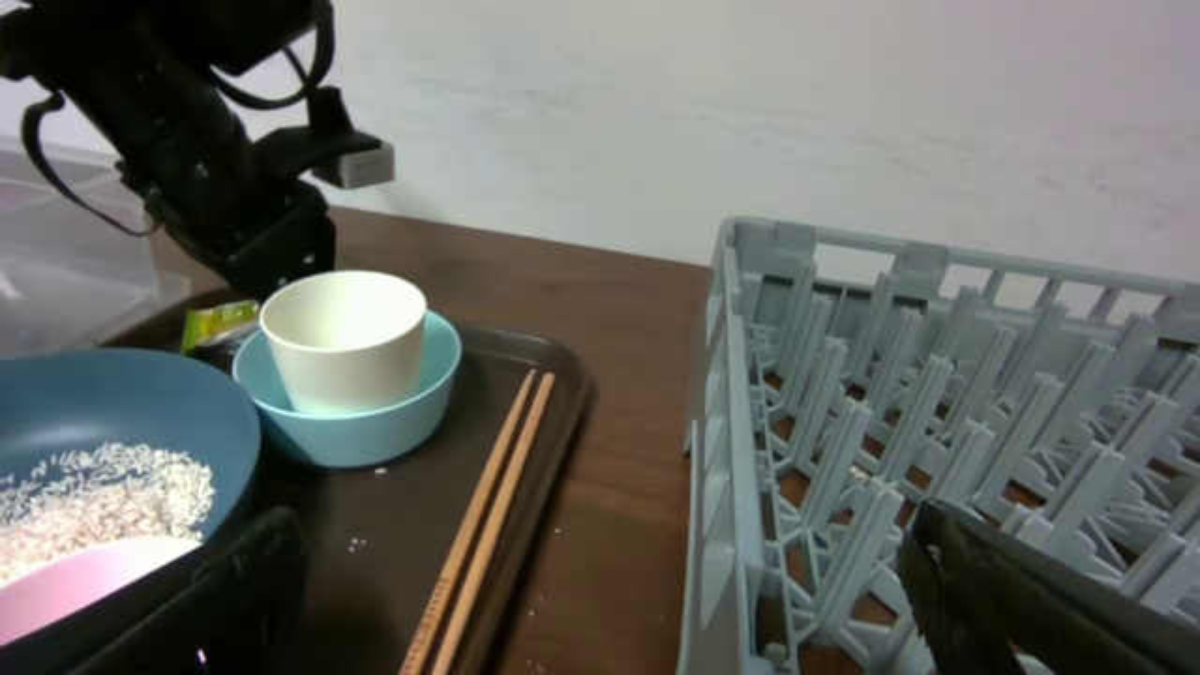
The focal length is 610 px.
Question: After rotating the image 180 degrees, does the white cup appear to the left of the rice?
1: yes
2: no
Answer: 1: yes

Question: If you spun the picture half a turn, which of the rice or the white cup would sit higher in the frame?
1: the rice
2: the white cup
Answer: 1: the rice

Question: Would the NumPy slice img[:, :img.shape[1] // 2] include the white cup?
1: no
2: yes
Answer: 2: yes

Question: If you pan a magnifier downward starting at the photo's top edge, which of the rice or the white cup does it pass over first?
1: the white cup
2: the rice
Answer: 1: the white cup

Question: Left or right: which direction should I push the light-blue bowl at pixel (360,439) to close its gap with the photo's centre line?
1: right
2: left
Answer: 1: right

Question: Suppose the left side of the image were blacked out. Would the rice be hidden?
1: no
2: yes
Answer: 2: yes

